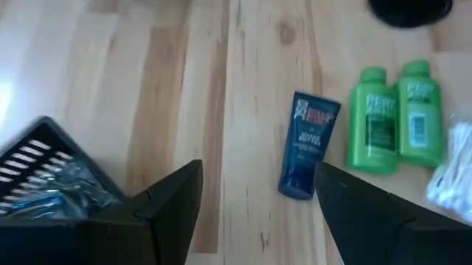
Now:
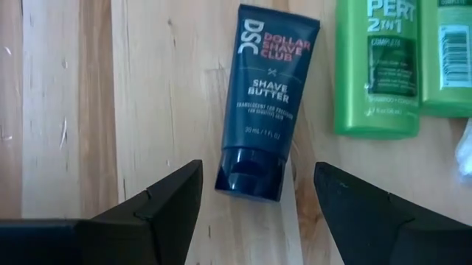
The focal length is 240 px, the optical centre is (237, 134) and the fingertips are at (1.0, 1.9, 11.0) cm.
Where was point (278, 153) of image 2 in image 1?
[312, 170]
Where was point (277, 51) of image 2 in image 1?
[315, 119]
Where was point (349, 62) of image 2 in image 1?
[356, 128]
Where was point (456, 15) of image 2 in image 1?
[418, 108]
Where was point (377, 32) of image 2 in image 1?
[371, 112]
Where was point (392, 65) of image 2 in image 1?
[379, 131]
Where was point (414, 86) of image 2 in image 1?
[393, 144]
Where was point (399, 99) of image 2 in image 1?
[384, 150]
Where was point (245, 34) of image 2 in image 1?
[298, 107]
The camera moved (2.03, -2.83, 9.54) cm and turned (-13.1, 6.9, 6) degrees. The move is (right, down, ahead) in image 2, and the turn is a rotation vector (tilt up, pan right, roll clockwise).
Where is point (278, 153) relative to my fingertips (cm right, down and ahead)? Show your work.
Match in image 1: (312, 170)
Lens distortion: small
Without the rotation = (312, 170) rotated by (13.1, -6.9, -6) degrees = (281, 108)
Disparity in y = 108 - 153 = -45 px
Pixels from centre = 108 - 134 = -26 px
Depth = (focal length · move down - pixels from centre · move ahead) / disparity = (240 · (-2.83) - (-26) · 9.54) / (-45) = (-679.2 - (-248.04)) / (-45) = -431.16 / (-45) = 9.6 cm
Right of the camera = (x - centre x) · depth / focal length = (278 - 237) · 9.6 / 240 = 1.6 cm
Down from the camera = (y - centre y) · depth / focal length = (153 - 134) · 9.6 / 240 = 0.8 cm
From the fingertips = (right, down, depth) - fingertips = (1.6, 0.8, 9.6) - (1.0, 1.9, 11.0) = (0.6, -1.1, -1.4) cm
Would the fingertips close on that exact spot? maybe
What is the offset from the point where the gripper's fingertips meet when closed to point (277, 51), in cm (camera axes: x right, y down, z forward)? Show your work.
Match in image 1: (315, 119)
Lens distortion: small
Without the rotation = (315, 119) rotated by (13.1, -6.9, -6) degrees = (282, 57)
Disparity in y = 57 - 51 = 6 px, too small to triangulate
Depth by eye ≈ 11.7 cm
Right of the camera = (x - centre x) · depth / focal length = (277 - 237) · 11.7 / 240 = 1.9 cm
Down from the camera = (y - centre y) · depth / focal length = (51 - 134) · 11.7 / 240 = -4.0 cm
From the fingertips = (right, down, depth) - fingertips = (1.9, -4.0, 11.7) - (1.0, 1.9, 11.0) = (0.9, -5.9, 0.7) cm
Would the fingertips close on that exact spot? no
